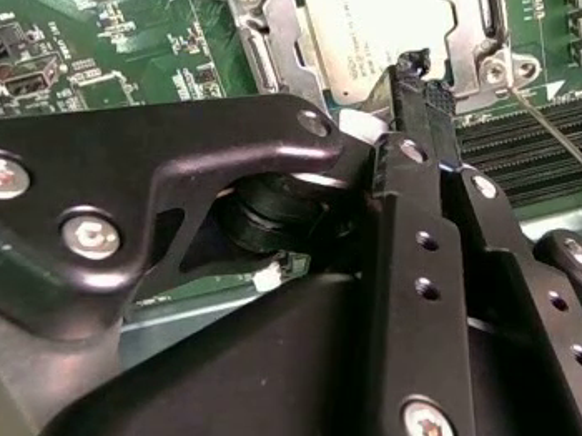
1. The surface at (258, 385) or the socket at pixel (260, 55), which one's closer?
The surface at (258, 385)
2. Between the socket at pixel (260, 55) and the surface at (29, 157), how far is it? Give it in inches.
5.3 in
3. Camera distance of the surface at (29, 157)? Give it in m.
0.081 m
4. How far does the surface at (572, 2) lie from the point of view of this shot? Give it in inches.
7.7 in
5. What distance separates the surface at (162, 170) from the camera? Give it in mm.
89 mm
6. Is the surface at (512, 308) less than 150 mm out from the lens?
Yes
